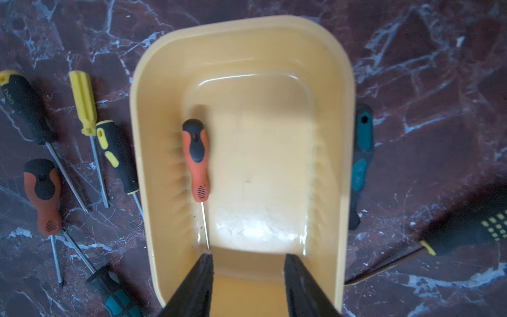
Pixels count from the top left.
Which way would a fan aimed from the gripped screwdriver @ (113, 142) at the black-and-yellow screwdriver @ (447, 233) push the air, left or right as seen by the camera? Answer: right
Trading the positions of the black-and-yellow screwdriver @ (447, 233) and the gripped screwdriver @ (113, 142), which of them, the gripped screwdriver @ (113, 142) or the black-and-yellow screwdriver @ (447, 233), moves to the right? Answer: the gripped screwdriver
